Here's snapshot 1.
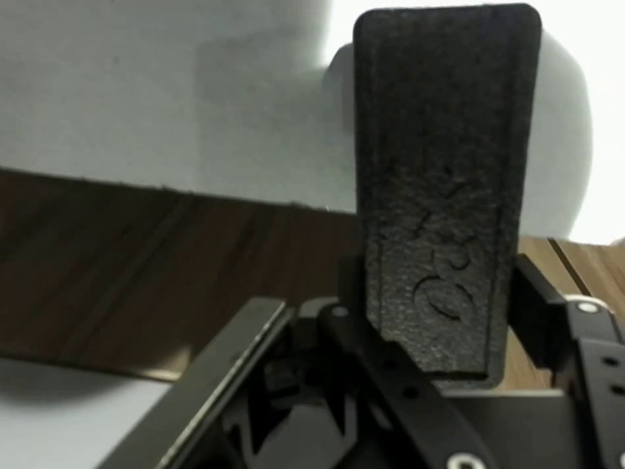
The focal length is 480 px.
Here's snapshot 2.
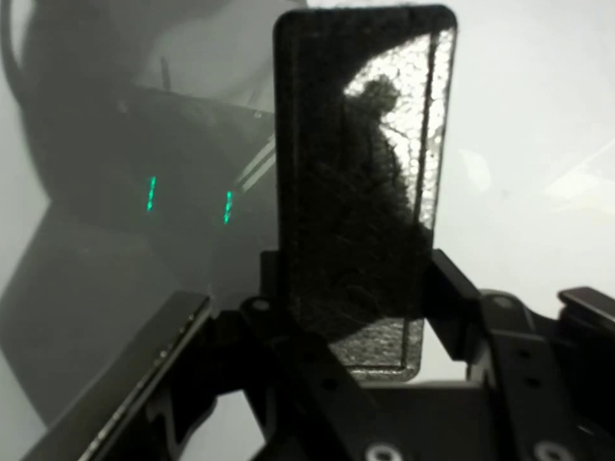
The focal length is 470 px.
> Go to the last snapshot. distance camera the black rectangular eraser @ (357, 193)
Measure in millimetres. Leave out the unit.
142
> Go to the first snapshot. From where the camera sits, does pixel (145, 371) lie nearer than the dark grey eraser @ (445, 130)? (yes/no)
no
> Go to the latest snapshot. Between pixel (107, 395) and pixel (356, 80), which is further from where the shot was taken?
pixel (356, 80)
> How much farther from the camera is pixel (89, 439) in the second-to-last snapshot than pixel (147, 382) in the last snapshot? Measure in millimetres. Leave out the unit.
213
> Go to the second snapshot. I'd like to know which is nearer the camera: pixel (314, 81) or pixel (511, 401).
pixel (511, 401)
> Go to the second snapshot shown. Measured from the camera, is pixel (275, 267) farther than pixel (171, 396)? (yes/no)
yes
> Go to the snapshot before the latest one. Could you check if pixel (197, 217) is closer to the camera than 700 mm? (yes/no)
yes
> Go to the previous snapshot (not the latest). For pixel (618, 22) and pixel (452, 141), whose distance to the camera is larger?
pixel (618, 22)
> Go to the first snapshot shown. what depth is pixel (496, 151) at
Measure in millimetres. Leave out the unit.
134
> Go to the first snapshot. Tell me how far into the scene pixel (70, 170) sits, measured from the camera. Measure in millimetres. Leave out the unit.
228
